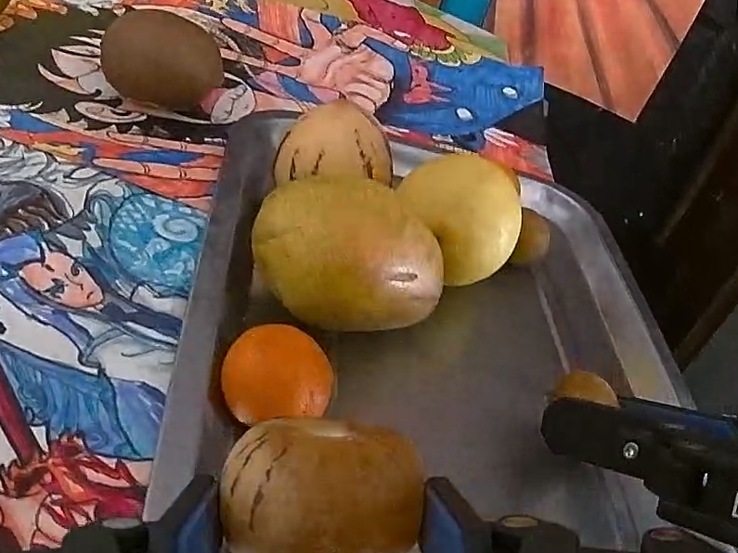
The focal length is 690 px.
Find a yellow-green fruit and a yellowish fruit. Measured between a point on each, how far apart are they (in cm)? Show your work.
Yellow-green fruit: pixel (342, 254), depth ~ 21.7 cm
Yellowish fruit: pixel (321, 501), depth ~ 13.3 cm
Difference across the image ~ 5.8 cm
Depth difference = 21.7 - 13.3 = 8.4 cm
Total distance = sqrt(difference across the image**2 + depth difference**2) = sqrt(5.8**2 + 8.4**2) = 10.2 cm
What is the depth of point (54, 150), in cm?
26.9
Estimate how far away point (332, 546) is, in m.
0.132
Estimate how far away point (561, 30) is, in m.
0.876
